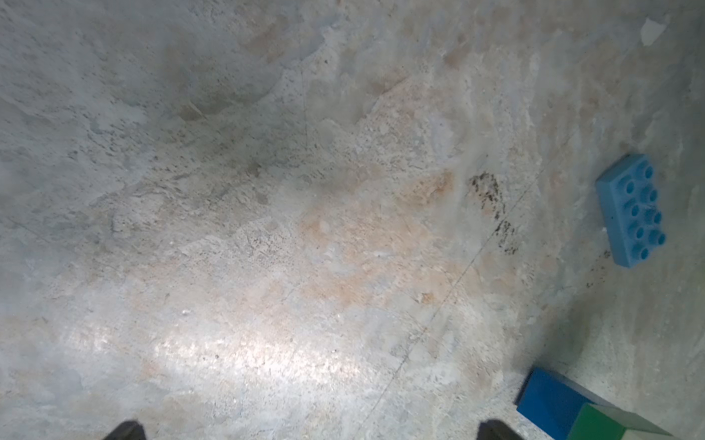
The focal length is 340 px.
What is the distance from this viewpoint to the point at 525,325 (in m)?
0.238

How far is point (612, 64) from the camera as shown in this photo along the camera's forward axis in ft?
0.751

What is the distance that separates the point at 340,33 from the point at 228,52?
52 mm

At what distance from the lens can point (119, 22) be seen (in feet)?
0.419

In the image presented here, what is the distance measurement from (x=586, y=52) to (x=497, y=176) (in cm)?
8.4

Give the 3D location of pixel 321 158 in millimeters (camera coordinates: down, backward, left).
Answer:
(-28, -167, 16)

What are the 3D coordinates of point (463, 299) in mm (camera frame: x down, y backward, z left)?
(47, -215, -66)

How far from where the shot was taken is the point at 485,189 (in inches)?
8.19

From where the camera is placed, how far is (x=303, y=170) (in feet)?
0.541

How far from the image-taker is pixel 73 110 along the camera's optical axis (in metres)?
0.125

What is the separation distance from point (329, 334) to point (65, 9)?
0.582ft

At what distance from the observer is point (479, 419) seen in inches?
9.31

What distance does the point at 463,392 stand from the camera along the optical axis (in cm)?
22.7

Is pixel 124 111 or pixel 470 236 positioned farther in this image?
pixel 470 236

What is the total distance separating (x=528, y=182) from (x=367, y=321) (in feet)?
0.410

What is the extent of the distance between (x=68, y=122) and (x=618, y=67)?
29.6 cm

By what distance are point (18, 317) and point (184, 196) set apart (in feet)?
0.279

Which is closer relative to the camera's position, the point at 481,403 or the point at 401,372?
the point at 401,372

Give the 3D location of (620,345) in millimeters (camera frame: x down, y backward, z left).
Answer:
(90, -279, -201)

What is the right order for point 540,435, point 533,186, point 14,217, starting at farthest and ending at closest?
point 540,435 → point 533,186 → point 14,217

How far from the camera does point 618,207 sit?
23.8 centimetres

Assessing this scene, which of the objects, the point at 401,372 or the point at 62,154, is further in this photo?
the point at 401,372

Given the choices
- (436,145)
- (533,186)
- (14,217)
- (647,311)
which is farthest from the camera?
(647,311)
